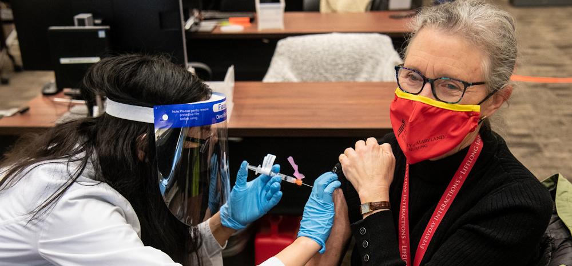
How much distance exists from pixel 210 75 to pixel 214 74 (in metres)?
0.89

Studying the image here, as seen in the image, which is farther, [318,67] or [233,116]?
[318,67]

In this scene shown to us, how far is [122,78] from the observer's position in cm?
127

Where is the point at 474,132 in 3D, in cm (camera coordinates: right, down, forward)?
(50, 0, 131)

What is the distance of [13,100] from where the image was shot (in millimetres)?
4855

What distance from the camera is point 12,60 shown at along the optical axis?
18.5 ft

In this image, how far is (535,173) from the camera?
11.4ft

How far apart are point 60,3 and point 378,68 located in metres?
1.81

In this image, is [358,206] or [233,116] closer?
[358,206]

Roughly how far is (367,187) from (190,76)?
1.85 ft

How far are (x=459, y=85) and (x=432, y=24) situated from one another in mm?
174

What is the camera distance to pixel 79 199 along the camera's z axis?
121 centimetres

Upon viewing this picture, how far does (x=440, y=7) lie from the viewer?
130cm

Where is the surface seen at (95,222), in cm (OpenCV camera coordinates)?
(-45, 21, 118)

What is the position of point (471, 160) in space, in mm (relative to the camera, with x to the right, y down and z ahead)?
(486, 73, 1297)

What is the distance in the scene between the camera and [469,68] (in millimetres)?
1201

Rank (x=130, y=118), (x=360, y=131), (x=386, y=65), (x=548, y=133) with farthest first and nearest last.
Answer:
(x=548, y=133), (x=386, y=65), (x=360, y=131), (x=130, y=118)

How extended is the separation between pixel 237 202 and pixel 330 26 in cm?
263

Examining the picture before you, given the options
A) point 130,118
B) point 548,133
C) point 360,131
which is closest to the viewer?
point 130,118

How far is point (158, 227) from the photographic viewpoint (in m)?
1.42

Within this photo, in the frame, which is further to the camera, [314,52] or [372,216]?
[314,52]

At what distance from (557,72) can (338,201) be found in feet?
16.1

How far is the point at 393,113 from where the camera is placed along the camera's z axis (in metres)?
1.37
